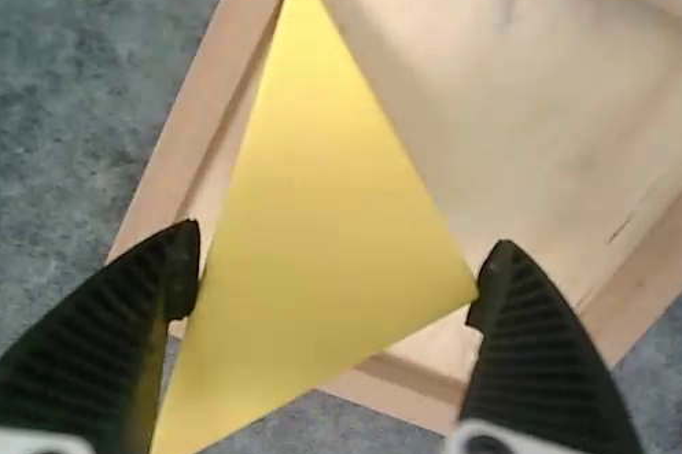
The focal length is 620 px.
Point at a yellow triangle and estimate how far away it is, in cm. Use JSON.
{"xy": [321, 173], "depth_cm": 11.0}
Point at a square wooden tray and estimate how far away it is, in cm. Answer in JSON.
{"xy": [224, 47], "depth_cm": 12.2}
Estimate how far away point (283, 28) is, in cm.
11.1
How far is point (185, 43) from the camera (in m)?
0.128
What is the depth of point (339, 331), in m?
0.112
